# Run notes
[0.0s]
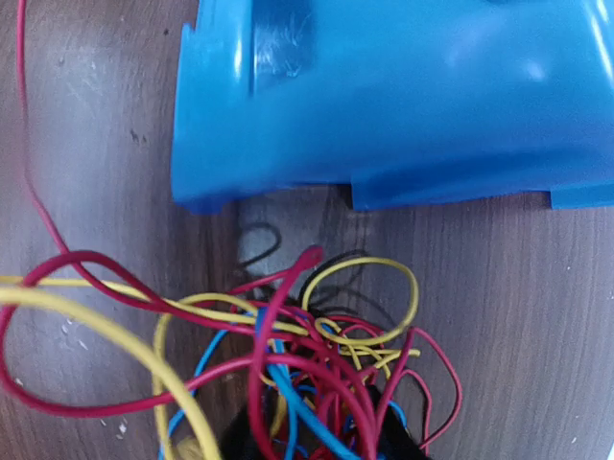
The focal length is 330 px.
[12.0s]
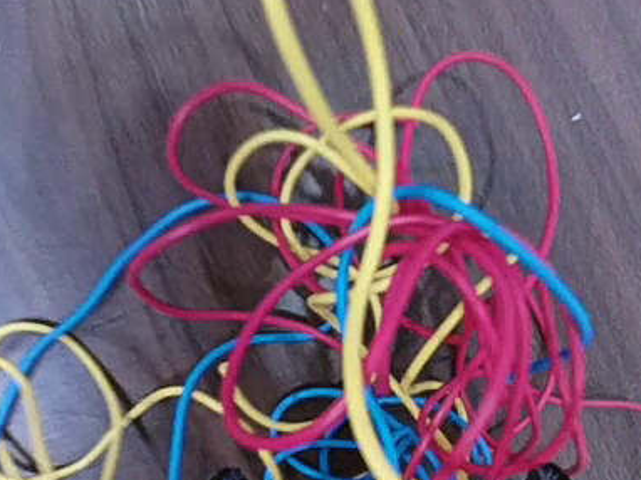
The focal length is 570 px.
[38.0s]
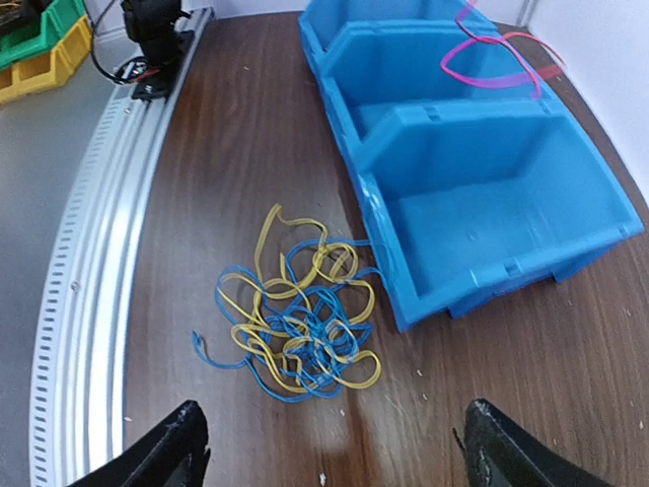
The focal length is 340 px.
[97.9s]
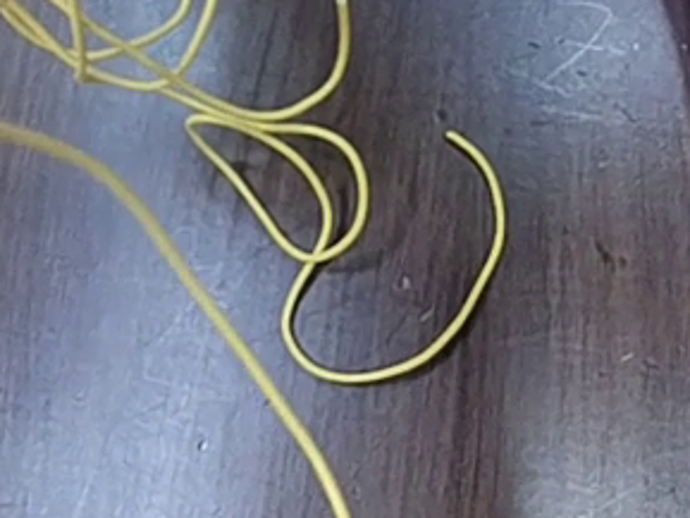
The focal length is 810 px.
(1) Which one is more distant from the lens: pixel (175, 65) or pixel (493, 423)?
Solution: As for pixel (175, 65) and pixel (493, 423), the farther away is pixel (175, 65).
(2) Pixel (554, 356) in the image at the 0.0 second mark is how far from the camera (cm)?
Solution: The camera sees pixel (554, 356) in the image at the 0.0 second mark at a depth of 16.9 centimetres.
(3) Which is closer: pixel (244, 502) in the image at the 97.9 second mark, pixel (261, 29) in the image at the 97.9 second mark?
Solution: Of pixel (244, 502) in the image at the 97.9 second mark and pixel (261, 29) in the image at the 97.9 second mark, the camera is closer to pixel (244, 502) in the image at the 97.9 second mark.
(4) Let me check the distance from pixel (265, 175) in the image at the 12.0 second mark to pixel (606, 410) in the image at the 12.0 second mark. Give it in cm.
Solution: The vector from pixel (265, 175) in the image at the 12.0 second mark to pixel (606, 410) in the image at the 12.0 second mark has a length of 11.4 centimetres.
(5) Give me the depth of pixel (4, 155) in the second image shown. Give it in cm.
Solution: Relative to the camera, pixel (4, 155) in the second image shown sits at a depth of 11.8 centimetres.
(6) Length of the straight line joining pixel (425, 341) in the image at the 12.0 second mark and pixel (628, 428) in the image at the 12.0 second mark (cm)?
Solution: Between pixel (425, 341) in the image at the 12.0 second mark and pixel (628, 428) in the image at the 12.0 second mark, the distance is 7.3 centimetres.
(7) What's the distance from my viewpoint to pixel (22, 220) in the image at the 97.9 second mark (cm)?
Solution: Seen from the camera, pixel (22, 220) in the image at the 97.9 second mark lies at a depth of 21.2 centimetres.
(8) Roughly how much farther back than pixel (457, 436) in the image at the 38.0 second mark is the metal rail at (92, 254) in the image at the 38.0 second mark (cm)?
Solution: From the viewpoint, the metal rail at (92, 254) in the image at the 38.0 second mark is farther than pixel (457, 436) in the image at the 38.0 second mark by approximately 7.2 centimetres.
